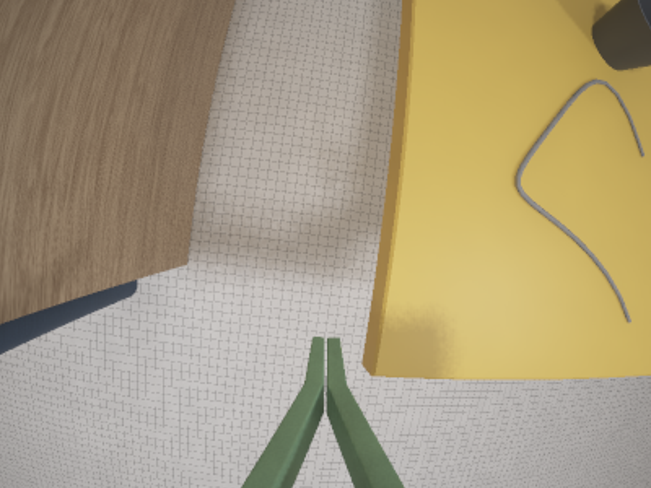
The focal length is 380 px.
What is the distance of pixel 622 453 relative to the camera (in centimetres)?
137.5

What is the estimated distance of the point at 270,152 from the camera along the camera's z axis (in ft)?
3.552

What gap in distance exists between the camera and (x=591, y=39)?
0.271m

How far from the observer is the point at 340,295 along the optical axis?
1.117 meters

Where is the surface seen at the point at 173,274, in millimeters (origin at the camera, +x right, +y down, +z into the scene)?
(-447, 82, 1039)

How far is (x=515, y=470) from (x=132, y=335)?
158.0 centimetres

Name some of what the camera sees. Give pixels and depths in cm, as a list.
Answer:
- cup [635, 36]: 21.7 cm

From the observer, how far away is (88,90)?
34.2 cm

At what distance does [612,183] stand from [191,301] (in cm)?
104.3

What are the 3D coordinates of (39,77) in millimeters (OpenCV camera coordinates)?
(-250, -159, 245)

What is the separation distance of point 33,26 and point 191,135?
2.238 ft

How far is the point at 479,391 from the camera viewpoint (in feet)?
3.933

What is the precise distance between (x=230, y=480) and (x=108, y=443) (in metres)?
0.448

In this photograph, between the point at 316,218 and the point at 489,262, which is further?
the point at 316,218

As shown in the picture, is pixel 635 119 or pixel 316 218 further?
pixel 316 218

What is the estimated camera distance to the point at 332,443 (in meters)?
1.115

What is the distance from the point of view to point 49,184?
29.9 cm
